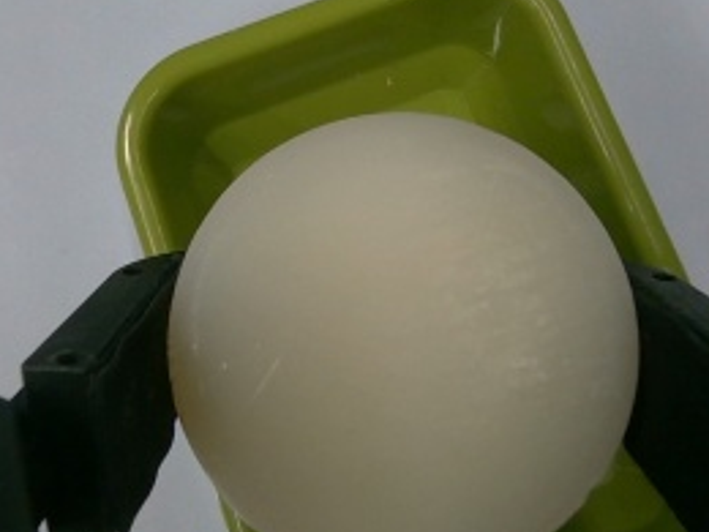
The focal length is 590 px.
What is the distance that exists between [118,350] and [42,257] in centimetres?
9.6

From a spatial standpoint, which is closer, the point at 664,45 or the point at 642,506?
the point at 642,506

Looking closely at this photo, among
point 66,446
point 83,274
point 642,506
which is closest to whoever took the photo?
point 66,446

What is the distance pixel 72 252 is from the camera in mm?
146

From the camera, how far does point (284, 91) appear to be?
12.7 cm

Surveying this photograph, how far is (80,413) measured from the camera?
0.203 ft

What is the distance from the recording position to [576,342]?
76 millimetres

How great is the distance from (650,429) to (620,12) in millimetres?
114

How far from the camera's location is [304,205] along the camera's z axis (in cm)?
7.5

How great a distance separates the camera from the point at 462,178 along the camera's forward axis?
0.247 feet

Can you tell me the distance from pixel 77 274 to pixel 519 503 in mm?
118

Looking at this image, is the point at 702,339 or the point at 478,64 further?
the point at 478,64

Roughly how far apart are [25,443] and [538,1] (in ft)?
0.364

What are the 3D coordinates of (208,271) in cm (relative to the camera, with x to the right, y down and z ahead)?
(-1.9, 0.1, 7.6)

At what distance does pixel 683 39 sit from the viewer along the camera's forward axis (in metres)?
0.150

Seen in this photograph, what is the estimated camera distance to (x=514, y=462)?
7.4 centimetres

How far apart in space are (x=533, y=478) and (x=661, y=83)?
0.381 feet

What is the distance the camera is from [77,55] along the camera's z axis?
0.153 m

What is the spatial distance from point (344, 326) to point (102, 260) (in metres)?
0.096

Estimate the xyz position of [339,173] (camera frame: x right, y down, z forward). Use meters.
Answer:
(-0.002, -0.012, 0.076)

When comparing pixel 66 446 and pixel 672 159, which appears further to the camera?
pixel 672 159

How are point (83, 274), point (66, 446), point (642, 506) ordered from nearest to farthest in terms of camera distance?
1. point (66, 446)
2. point (642, 506)
3. point (83, 274)

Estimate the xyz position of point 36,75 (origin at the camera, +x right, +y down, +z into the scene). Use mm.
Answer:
(-85, -51, 153)
